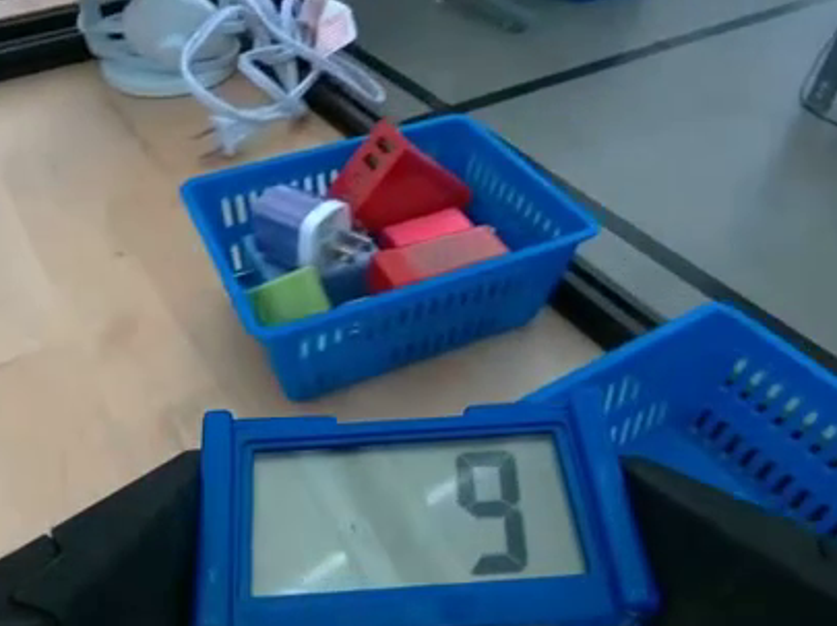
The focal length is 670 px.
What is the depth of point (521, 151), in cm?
203.2
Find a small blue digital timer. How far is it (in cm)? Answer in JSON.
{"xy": [416, 534], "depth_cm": 9.4}
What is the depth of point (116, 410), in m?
0.291
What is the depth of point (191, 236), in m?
0.374
